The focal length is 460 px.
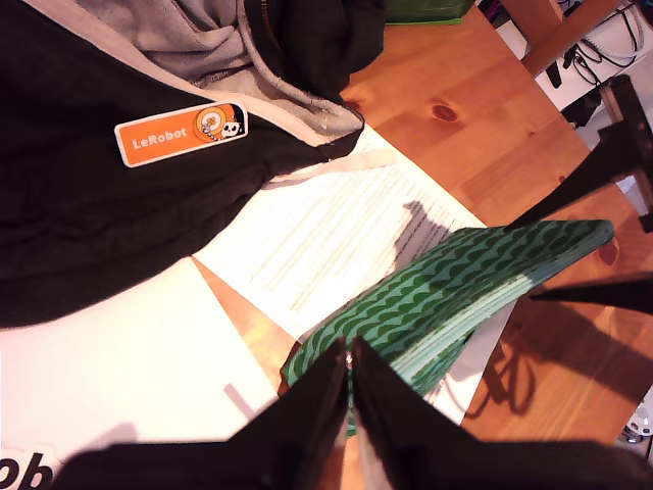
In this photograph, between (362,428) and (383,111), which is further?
(383,111)

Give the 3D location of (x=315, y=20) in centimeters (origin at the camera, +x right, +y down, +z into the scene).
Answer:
(-1.4, -18.5, 37.4)

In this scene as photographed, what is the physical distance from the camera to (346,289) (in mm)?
379

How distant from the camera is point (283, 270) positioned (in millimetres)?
365

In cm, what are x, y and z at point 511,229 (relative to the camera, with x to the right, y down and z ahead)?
(12.3, -1.5, 32.1)

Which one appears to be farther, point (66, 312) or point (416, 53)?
point (416, 53)

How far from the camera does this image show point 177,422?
0.995 ft

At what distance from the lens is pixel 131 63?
1.012 feet

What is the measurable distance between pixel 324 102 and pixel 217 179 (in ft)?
0.397

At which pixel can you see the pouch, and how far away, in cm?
(459,281), 32.4 cm

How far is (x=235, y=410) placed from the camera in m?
0.318

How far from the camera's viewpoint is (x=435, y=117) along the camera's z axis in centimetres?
48.1

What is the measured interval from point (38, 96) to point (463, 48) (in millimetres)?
438

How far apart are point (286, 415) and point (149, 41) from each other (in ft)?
1.005

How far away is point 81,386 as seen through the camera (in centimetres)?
29.1

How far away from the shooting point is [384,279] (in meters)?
0.389

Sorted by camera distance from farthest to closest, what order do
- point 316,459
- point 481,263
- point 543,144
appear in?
1. point 543,144
2. point 481,263
3. point 316,459

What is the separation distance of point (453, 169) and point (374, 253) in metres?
0.136
